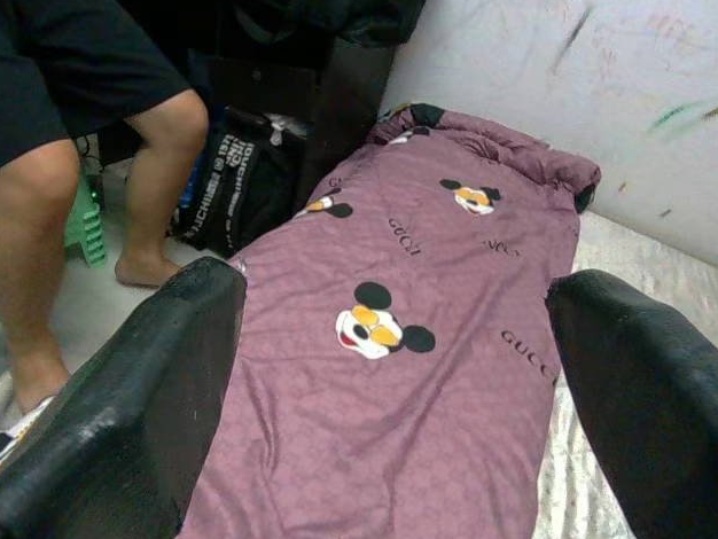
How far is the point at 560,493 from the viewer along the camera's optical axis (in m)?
0.547

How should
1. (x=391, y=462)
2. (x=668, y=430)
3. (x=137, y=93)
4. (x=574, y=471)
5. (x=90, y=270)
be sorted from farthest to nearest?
1. (x=90, y=270)
2. (x=137, y=93)
3. (x=574, y=471)
4. (x=391, y=462)
5. (x=668, y=430)

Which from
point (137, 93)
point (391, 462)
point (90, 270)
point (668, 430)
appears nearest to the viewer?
point (668, 430)

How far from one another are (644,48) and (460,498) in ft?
3.447

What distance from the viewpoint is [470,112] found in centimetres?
124.7

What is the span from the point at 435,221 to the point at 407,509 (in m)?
0.557

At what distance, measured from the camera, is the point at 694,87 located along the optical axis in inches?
40.23

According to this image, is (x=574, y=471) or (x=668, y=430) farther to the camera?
(x=574, y=471)

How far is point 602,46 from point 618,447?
123.0cm

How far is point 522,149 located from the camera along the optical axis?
114.5 centimetres

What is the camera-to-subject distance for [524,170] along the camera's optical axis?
113.5 centimetres

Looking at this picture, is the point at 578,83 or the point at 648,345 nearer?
the point at 648,345

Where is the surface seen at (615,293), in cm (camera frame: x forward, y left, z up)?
(8.4, -4.6, -0.4)

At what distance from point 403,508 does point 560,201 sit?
2.821ft

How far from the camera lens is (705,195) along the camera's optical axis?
110.5 cm

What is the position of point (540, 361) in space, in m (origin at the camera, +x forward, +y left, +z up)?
(0.676, -0.263, -0.133)

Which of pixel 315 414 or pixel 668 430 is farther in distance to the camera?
pixel 315 414

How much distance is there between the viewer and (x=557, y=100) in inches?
45.15

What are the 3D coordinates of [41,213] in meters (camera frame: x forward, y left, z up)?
(0.676, 0.458, 0.081)

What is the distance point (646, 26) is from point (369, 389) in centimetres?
101.1

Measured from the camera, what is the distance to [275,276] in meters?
0.677

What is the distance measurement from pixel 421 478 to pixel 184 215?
1.003m

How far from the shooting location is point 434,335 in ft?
2.166
